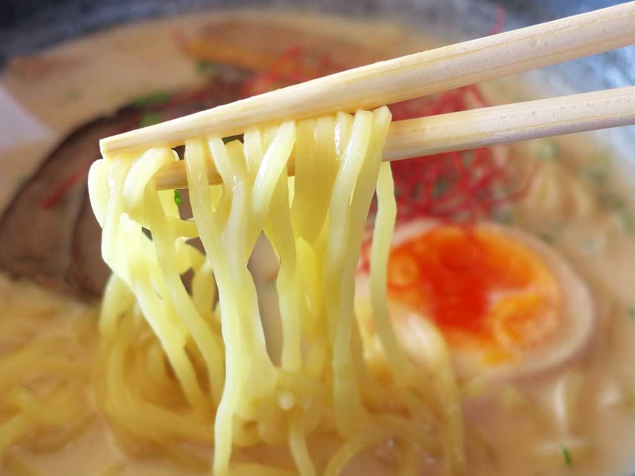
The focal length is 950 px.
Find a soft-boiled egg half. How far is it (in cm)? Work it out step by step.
Pixel: (478, 299)
Endpoints: (357, 278), (593, 319)
Apparent size = sqrt((593 - 357)**2 + (319 - 278)**2) = 240 px
Actual size ~ 5.0 cm
Distance = focal length * actual size / apparent size = 950 * 5.0 / 240 = 19.8 cm
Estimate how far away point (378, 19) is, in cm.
28.6
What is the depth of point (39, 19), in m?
0.282
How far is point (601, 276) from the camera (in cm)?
21.0
